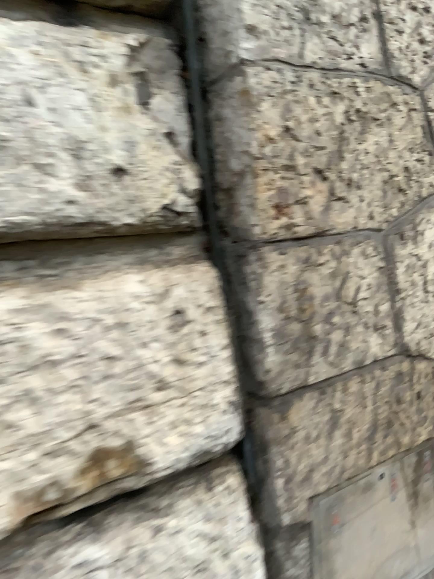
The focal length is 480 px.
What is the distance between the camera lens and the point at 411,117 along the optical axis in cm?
111

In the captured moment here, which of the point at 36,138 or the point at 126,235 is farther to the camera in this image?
the point at 126,235

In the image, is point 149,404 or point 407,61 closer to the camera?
point 149,404

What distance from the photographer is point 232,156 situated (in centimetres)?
89

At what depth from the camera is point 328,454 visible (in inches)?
41.0

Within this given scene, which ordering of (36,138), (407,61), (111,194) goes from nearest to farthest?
(36,138), (111,194), (407,61)

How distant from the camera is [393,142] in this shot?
42.5 inches

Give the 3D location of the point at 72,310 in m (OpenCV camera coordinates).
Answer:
(-0.23, 0.04, 0.77)

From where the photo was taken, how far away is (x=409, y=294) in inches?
44.8

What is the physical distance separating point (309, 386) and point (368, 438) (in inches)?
9.4

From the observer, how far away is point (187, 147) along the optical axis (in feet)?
3.11

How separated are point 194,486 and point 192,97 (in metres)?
0.76

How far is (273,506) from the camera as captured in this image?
0.96m

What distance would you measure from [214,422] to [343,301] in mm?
373

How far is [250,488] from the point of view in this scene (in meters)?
1.02

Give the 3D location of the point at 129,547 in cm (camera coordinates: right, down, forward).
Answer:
(-15, 45, 83)

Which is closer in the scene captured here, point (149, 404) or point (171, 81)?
point (149, 404)

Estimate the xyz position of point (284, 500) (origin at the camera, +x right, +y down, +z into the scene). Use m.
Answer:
(0.14, 0.44, 0.98)

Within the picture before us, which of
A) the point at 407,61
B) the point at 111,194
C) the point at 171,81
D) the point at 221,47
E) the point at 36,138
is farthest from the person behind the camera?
the point at 407,61

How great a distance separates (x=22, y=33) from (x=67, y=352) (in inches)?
19.8

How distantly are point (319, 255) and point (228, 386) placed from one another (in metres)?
0.32

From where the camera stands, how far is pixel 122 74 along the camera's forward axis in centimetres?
86

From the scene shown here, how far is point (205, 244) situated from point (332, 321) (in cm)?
31
